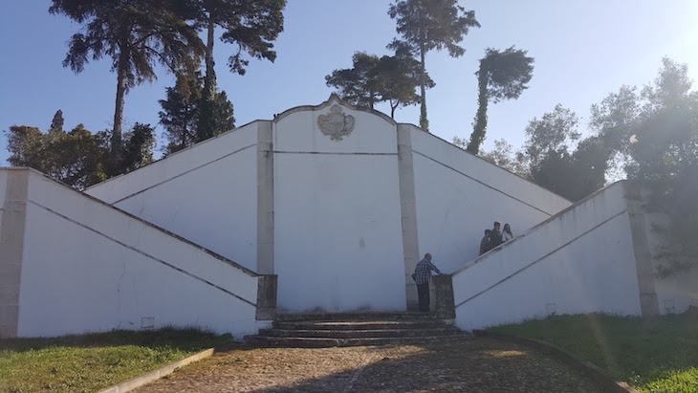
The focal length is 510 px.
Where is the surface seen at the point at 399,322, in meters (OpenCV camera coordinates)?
(1.01, 2.54, 10.22)

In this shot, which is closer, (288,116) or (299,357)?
(299,357)

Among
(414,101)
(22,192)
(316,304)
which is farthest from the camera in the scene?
(414,101)

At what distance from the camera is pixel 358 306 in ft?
42.3

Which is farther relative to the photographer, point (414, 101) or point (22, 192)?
point (414, 101)

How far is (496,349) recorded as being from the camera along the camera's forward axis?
841 cm

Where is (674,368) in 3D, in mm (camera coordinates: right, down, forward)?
(4039, 2135, 6301)

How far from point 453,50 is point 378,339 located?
2456 cm

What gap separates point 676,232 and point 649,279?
3.93 feet

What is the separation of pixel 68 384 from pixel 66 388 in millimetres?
170

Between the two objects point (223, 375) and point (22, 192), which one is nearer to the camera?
point (223, 375)

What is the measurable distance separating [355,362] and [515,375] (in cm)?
231

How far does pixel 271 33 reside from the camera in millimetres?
25234

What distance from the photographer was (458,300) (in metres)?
10.7

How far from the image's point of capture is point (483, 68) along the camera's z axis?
31250mm

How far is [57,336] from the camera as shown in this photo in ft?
31.3

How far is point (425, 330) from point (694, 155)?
6774 millimetres

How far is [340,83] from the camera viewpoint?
3184 centimetres

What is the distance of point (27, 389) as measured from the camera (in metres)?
5.64

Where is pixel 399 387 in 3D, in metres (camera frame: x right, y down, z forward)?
(0.60, 2.30, 6.10)

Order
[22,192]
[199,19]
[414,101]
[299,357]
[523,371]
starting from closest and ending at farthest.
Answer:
[523,371]
[299,357]
[22,192]
[199,19]
[414,101]

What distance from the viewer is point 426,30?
30.3m

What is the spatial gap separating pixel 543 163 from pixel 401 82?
9.25 metres
